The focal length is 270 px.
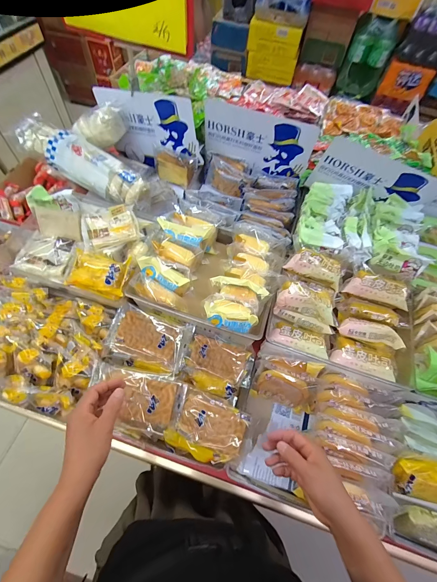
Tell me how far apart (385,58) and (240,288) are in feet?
5.527

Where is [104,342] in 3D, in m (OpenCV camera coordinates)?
(-0.242, 0.110, 0.571)

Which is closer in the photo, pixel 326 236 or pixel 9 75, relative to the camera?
pixel 326 236

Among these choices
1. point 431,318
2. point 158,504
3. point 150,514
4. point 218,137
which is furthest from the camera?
point 218,137

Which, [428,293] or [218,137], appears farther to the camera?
[218,137]

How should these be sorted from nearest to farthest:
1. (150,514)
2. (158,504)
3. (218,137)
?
(150,514) → (158,504) → (218,137)

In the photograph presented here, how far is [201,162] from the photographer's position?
766 mm

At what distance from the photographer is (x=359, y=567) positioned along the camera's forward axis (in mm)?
323

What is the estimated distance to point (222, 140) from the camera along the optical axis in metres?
0.730

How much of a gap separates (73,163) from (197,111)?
33.8cm

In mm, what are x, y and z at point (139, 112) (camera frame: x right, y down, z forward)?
(-209, -472, 712)

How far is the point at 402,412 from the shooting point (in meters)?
0.559

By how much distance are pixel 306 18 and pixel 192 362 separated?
174.5cm

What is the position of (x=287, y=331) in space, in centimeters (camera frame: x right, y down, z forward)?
(14.8, 8.7, 57.8)

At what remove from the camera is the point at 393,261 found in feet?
2.004

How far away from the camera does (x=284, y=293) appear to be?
0.557 meters

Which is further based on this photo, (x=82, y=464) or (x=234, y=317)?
(x=234, y=317)

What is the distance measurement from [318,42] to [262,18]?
0.322 m

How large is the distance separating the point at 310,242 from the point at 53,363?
2.004ft

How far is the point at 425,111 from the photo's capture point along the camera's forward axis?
1.427 m

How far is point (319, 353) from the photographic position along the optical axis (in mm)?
562

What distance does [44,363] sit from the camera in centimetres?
52.4

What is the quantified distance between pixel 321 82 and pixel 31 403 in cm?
204.5
